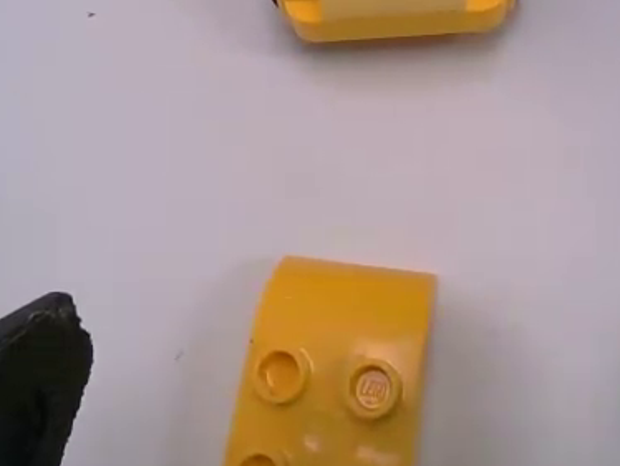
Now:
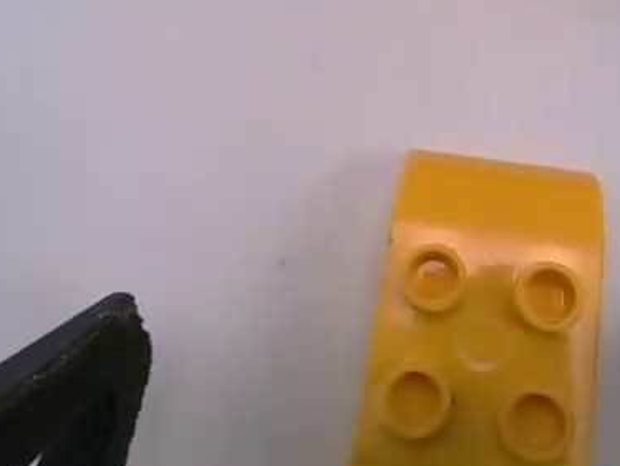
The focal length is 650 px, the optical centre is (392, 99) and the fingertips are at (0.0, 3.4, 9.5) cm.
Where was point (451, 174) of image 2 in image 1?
[306, 282]
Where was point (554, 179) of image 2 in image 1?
[390, 282]
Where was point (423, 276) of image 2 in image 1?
[272, 372]
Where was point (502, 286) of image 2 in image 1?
[336, 379]
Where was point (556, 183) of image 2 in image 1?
[391, 285]
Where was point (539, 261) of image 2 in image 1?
[369, 355]
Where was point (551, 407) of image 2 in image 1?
out of view
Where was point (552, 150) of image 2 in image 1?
[410, 249]
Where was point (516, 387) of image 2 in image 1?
out of view
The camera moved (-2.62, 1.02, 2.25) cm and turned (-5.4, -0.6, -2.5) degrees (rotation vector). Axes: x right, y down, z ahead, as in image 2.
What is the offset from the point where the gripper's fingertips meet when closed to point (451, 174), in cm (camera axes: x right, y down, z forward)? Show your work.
Same point in image 1: (306, 282)
Lens distortion: small
With the camera's turn undone = (306, 282) rotated by (5.4, 0.6, 2.5) degrees = (308, 214)
Parallax in x = 308 - 451 = -143 px
Pixels from centre = 308 - 392 = -84 px
Depth = (focal length * move right - pixels from centre * move ahead) / parallax = (650 * (-2.62) - (-84) * 2.25) / (-143) = (-1703 - (-189)) / (-143) = -1514 / (-143) = 10.6 cm
Right of the camera = (x - centre x) * depth / focal length = (451 - 392) * 10.6 / 650 = 1.0 cm
Down from the camera = (y - centre y) * depth / focal length = (174 - 99) * 10.6 / 650 = 1.2 cm
Offset = (right, down, depth) - fingertips = (1.0, 1.2, 10.6) - (0.0, 3.4, 9.5) = (1.0, -2.2, 1.1) cm
Would the fingertips close on that exact spot? no
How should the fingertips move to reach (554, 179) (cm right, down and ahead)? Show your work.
Same point in image 1: (390, 282)
Lens distortion: small
With the camera's turn undone = (390, 282) rotated by (5.4, 0.6, 2.5) degrees = (390, 217)
Parallax in x = 390 - 554 = -164 px
Pixels from centre = 390 - 392 = -2 px
Depth = (focal length * move right - pixels from centre * move ahead) / parallax = (650 * (-2.62) - (-2) * 2.25) / (-164) = (-1703 - (-4.5)) / (-164) = -1698.5 / (-164) = 10.4 cm
Right of the camera = (x - centre x) * depth / focal length = (554 - 392) * 10.4 / 650 = 2.6 cm
Down from the camera = (y - centre y) * depth / focal length = (179 - 99) * 10.4 / 650 = 1.3 cm
Offset = (right, down, depth) - fingertips = (2.6, 1.3, 10.4) - (0.0, 3.4, 9.5) = (2.6, -2.1, 0.9) cm
Would the fingertips close on that exact spot? no
